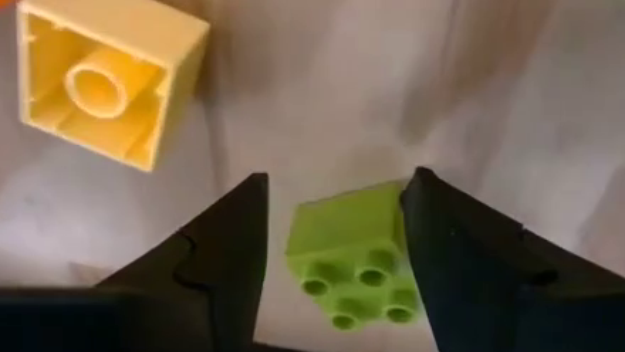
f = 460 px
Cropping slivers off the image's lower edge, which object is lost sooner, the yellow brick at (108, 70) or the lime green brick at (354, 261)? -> the lime green brick
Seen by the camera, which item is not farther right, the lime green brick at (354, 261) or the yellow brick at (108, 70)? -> the yellow brick
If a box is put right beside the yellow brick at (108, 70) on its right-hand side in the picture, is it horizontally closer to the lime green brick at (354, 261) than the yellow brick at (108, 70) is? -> yes
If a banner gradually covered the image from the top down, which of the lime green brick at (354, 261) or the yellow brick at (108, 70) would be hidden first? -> the yellow brick
